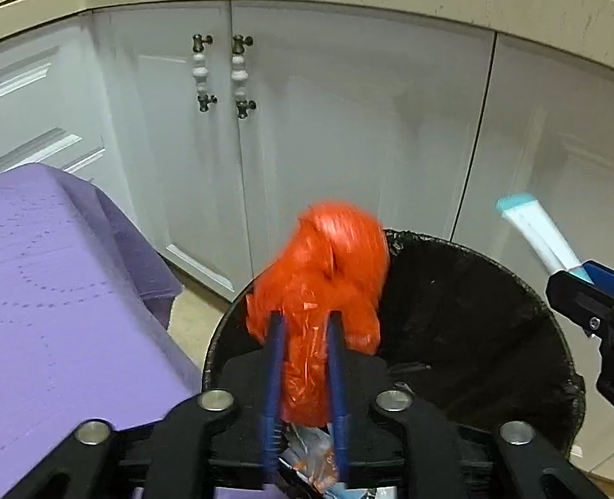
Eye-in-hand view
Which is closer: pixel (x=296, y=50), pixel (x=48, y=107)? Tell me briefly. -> The nearer one is pixel (x=296, y=50).
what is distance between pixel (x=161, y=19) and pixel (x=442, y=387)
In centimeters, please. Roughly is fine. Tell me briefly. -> Roughly 65 centimeters in a straight line.
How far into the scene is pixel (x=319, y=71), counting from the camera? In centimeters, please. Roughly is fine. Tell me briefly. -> Depth: 44 centimeters.
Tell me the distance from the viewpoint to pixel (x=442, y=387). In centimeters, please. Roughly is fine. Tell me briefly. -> It's roughly 38 centimeters from the lens.
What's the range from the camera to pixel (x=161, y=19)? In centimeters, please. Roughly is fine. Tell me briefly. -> 53 centimeters from the camera.
